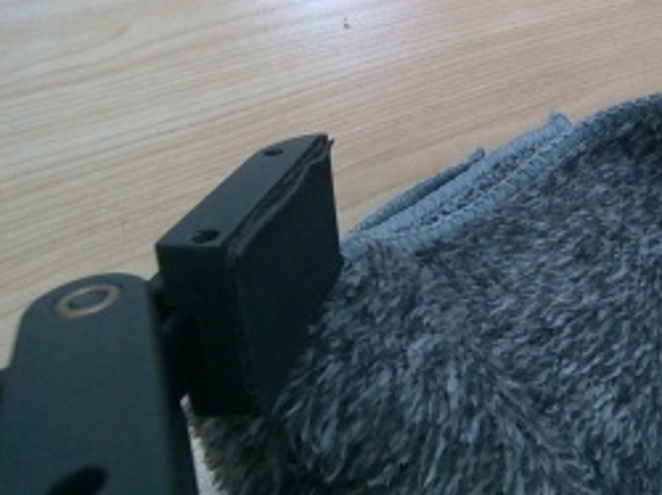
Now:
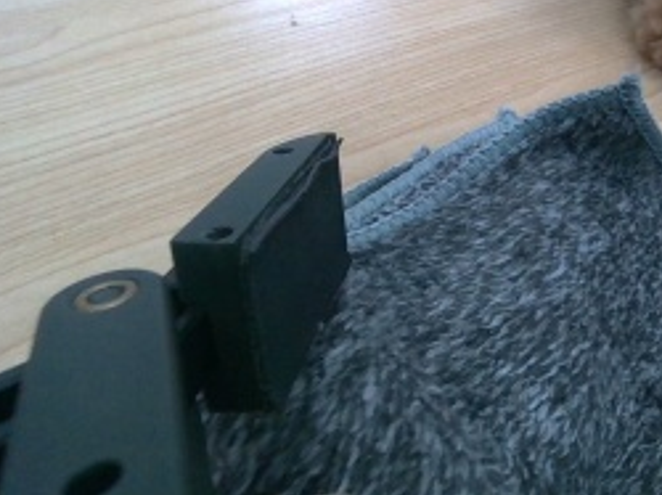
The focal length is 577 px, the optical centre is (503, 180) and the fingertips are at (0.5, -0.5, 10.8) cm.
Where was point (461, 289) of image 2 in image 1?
[522, 289]
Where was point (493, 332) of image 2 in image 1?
[556, 331]
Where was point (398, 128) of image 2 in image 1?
[450, 130]
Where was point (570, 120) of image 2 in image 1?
[629, 124]
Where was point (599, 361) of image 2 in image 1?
[661, 363]
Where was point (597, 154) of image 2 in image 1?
[653, 159]
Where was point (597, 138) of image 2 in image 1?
[654, 143]
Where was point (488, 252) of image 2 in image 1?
[549, 253]
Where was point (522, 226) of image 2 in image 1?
[583, 227]
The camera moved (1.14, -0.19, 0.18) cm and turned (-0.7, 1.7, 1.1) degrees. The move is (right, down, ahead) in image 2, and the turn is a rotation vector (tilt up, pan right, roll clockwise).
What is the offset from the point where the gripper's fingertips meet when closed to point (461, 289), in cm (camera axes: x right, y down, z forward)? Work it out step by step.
Same point in image 1: (522, 289)
Lens distortion: small
With the camera's turn undone = (522, 289) rotated by (0.7, -1.7, -1.1) degrees = (507, 281)
Parallax in x = 507 - 461 = 46 px
Pixels from centre = 507 - 503 = 4 px
Depth = (focal length × move right - pixels from centre × move ahead) / parallax = (577 × 1.14 - 4 × 0.18) / 46 = (657.78 - 0.72) / 46 = 657.06 / 46 = 14.3 cm
Right of the camera = (x - centre x) × depth / focal length = (461 - 503) × 14.3 / 577 = -1.0 cm
Down from the camera = (y - centre y) × depth / focal length = (289 - 180) × 14.3 / 577 = 2.7 cm
Offset = (right, down, depth) - fingertips = (-1.0, 2.7, 14.3) - (0.5, -0.5, 10.8) = (-1.5, 3.2, 3.5) cm
Between the fingers? no
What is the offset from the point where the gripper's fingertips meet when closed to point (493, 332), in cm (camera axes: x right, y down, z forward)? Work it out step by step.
Same point in image 1: (556, 331)
Lens distortion: small
With the camera's turn undone = (556, 331) rotated by (0.7, -1.7, -1.1) degrees = (541, 322)
Parallax in x = 541 - 493 = 48 px
Pixels from centre = 541 - 503 = 38 px
Depth = (focal length × move right - pixels from centre × move ahead) / parallax = (577 × 1.14 - 38 × 0.18) / 48 = (657.78 - 6.84) / 48 = 650.94 / 48 = 13.6 cm
Right of the camera = (x - centre x) × depth / focal length = (493 - 503) × 13.6 / 577 = -0.2 cm
Down from the camera = (y - centre y) × depth / focal length = (332 - 180) × 13.6 / 577 = 3.6 cm
Offset = (right, down, depth) - fingertips = (-0.2, 3.6, 13.6) - (0.5, -0.5, 10.8) = (-0.7, 4.1, 2.8) cm
Between the fingers? no
